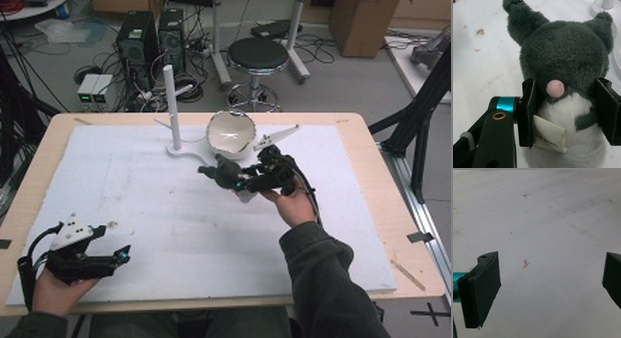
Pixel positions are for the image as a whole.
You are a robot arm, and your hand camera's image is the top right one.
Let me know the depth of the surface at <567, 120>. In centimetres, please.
It's 7.9 centimetres away.

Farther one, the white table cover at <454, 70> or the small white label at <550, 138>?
The white table cover is further away.

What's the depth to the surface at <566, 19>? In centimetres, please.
About 30.0 centimetres.

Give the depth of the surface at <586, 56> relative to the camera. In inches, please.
Roughly 3.2 inches.

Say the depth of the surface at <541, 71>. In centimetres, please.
Roughly 8.6 centimetres from the viewpoint.

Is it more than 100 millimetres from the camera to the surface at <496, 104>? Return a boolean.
false

